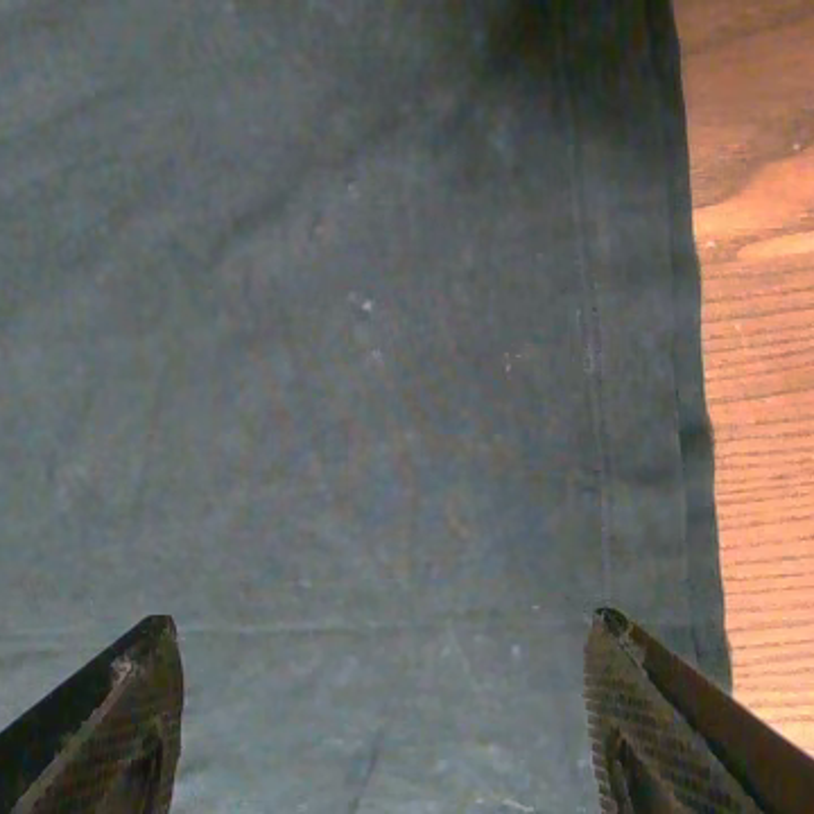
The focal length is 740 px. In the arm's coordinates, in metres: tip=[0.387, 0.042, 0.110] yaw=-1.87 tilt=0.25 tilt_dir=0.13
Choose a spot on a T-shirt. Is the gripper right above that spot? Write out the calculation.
T-shirt: pixel (111, 319)
Spot straight below the gripper: (423, 441)
Error right in the picture: about -0.093 m
Error up in the picture: about 0.033 m
Picture right, in the arm's axes = (cos(yaw), sin(yaw)) = (cos(-1.87), sin(-1.87)) = (-0.295, -0.956)
Picture up, in the arm's axes = (-sin(yaw), cos(yaw)) = (0.956, -0.295)
Move = error right * picture right + error up * picture up = -0.093 * (-0.295, -0.956) + 0.033 * (0.956, -0.295) = (0.059, 0.079) m
Target = tip + move = (0.387, 0.042) + (0.059, 0.079) = (0.446, 0.121) m
Length of the move = sqrt(0.059^2 + 0.079^2) = 0.099 m
Lined up (within 0.02 m)? 0.099 >= 0.02, so no
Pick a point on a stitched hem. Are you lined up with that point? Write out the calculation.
Stitched hem: pixel (638, 338)
Spot straight below the gripper: (423, 441)
Error right in the picture: about 0.058 m
Error up in the picture: about 0.032 m
Picture right, in the arm's axes = (cos(yaw), sin(yaw)) = (cos(-1.87), sin(-1.87)) = (-0.295, -0.956)
Picture up, in the arm's axes = (-sin(yaw), cos(yaw)) = (0.956, -0.295)
Move = error right * picture right + error up * picture up = 0.058 * (-0.295, -0.956) + 0.032 * (0.956, -0.295) = (0.013, -0.065) m
Target = tip + move = (0.387, 0.042) + (0.013, -0.065) = (0.400, -0.023) m
Length of the move = sqrt(0.013^2 + (-0.065)^2) = 0.066 m
Lined up (within 0.02 m)? 0.066 >= 0.02, so no
